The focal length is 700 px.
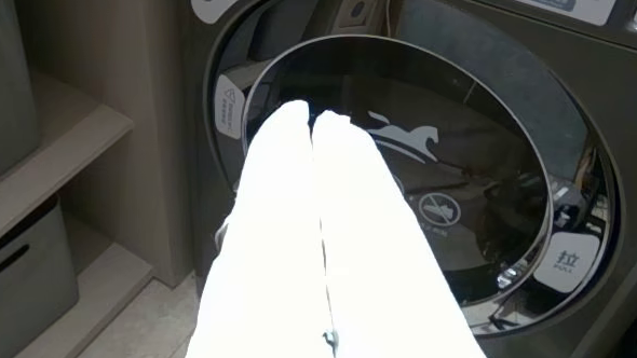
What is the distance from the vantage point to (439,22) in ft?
2.381

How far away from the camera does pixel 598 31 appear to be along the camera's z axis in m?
0.656

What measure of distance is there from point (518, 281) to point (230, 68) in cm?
45.6

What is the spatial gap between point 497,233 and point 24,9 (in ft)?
2.613

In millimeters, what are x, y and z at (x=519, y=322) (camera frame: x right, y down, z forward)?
(258, 187, 949)

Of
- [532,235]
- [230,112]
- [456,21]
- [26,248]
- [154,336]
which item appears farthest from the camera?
[154,336]

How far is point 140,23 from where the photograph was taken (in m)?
0.969

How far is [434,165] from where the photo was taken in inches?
34.11

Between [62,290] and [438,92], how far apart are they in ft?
2.695

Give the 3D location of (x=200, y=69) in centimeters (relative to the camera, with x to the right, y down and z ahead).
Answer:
(-16.5, -15.1, 96.3)

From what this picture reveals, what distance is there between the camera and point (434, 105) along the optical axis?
81.2 centimetres

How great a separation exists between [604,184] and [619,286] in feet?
0.503

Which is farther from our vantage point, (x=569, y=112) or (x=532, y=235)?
(x=532, y=235)

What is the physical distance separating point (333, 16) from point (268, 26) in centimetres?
9.5

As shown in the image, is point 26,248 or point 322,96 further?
point 26,248

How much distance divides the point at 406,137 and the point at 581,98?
215mm

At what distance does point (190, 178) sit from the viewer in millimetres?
1167

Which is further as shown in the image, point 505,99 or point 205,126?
point 205,126

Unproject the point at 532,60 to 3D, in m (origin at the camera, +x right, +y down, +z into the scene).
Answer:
(0.204, -0.114, 0.708)

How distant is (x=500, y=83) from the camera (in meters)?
0.747

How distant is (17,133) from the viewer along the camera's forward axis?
99.4cm

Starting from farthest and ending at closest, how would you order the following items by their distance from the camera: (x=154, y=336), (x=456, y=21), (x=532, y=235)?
(x=154, y=336), (x=532, y=235), (x=456, y=21)

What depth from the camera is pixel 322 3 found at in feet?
2.577
